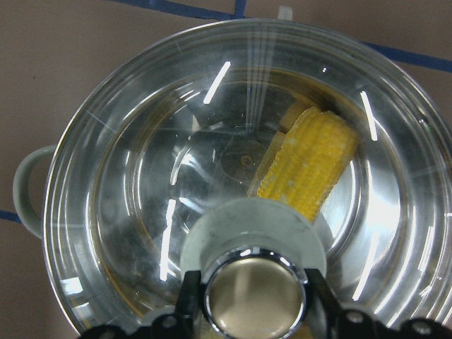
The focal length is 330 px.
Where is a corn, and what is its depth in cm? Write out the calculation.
Position in the image: (310, 169)
Opposite edges: (280, 145), (338, 181)
Size in pixels = sqrt((338 - 280)**2 + (181 - 145)**2) = 68 px
Physical size ~ 4.9 cm
Depth = focal length * physical size / size in pixels = 330 * 4.9 / 68 = 23.8 cm
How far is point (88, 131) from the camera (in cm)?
19.1
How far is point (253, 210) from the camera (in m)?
0.161
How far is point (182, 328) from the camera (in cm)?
10.7
